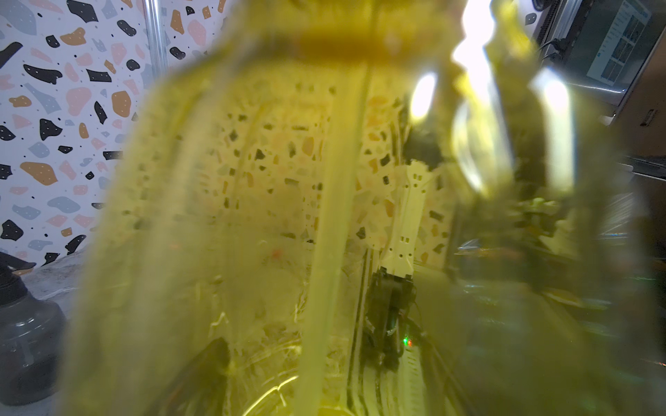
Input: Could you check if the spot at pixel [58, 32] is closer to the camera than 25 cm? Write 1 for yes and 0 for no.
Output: 0
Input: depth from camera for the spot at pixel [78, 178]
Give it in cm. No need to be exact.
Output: 59 cm
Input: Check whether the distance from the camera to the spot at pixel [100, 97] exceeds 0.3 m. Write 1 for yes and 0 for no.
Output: 1
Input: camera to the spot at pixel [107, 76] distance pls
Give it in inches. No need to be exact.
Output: 24 in
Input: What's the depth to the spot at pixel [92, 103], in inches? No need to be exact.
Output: 23 in
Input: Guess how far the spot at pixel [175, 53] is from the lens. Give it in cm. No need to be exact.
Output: 70 cm
